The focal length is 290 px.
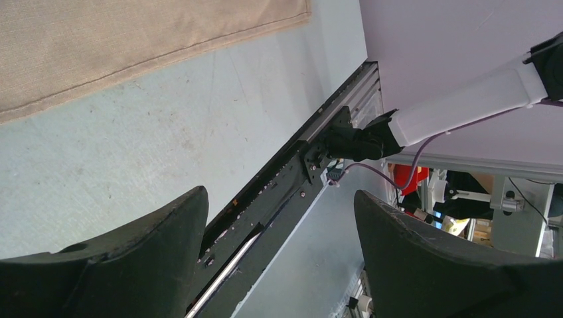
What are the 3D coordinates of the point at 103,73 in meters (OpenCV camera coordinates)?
(-0.164, -0.080, 0.258)

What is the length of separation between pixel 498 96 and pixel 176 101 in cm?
40.0

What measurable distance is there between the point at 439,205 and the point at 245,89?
1.33 metres

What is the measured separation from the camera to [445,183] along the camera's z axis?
1.37 metres

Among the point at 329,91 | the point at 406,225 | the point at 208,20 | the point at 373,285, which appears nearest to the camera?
the point at 406,225

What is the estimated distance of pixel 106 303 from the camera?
0.07m

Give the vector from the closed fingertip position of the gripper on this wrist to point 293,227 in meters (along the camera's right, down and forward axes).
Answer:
(0.021, 0.106, 0.374)

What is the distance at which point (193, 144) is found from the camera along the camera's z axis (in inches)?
13.46

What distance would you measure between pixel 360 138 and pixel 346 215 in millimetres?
265

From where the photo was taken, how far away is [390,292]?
0.10 m

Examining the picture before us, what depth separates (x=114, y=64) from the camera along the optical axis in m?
0.26

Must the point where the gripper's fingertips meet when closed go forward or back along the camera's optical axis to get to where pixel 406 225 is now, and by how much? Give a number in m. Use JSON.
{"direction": "back", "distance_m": 0.056}

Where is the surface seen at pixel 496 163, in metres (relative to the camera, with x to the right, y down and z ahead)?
(0.552, 0.009, 0.729)

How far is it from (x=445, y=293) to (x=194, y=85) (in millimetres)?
327

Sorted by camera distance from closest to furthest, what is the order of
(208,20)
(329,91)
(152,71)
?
1. (152,71)
2. (208,20)
3. (329,91)

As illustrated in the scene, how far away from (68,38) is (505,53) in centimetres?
75.1

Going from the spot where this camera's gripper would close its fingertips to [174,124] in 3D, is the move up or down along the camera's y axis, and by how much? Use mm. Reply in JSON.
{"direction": "up", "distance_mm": 58}

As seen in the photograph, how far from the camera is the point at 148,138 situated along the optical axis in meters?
0.30

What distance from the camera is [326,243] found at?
2.097ft

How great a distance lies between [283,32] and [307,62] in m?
0.08

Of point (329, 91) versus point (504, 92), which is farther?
point (329, 91)

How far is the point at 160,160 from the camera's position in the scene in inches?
12.24

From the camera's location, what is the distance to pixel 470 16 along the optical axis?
59.0cm

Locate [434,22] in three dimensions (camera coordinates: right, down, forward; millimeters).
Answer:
(338, -308, 631)

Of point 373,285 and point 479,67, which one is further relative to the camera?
point 479,67

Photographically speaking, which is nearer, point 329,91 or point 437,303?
point 437,303

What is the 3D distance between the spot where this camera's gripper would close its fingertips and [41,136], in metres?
0.21
